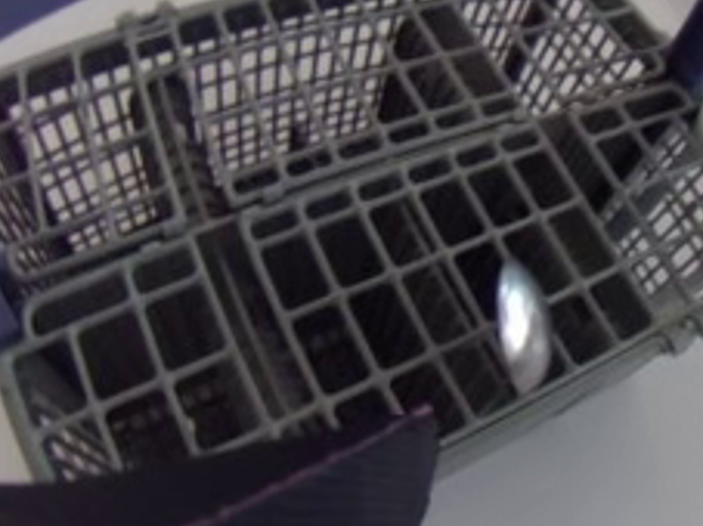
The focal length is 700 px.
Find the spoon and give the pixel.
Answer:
(521, 323)

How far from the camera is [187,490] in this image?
6.1 cm

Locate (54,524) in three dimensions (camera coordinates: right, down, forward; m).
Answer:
(-0.026, 0.020, 0.051)

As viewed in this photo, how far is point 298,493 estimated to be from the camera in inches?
2.58

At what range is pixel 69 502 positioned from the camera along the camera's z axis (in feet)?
0.186

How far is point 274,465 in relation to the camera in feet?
0.226

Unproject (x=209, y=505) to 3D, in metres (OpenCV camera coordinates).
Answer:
(-0.013, 0.020, 0.057)

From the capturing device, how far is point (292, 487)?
6.5 cm

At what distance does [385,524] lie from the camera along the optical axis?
85 mm

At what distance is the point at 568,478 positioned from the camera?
0.981ft

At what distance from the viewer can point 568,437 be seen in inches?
12.00
